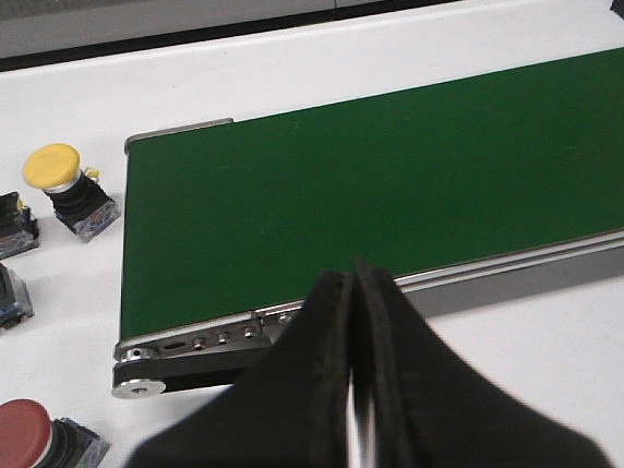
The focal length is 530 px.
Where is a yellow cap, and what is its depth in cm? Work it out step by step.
Pixel: (51, 167)
Endpoints: (24, 165), (78, 165)
Size in pixels = 78 − 24 = 54 px
Real size ≈ 3.6 cm
Depth = focal length × real size / size in pixels = 530 × 3.6 / 54 = 35.3 cm
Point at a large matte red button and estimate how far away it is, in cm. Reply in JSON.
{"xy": [25, 421], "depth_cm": 27.1}
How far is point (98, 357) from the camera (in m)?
0.365
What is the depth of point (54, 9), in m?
0.500
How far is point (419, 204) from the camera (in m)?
0.343
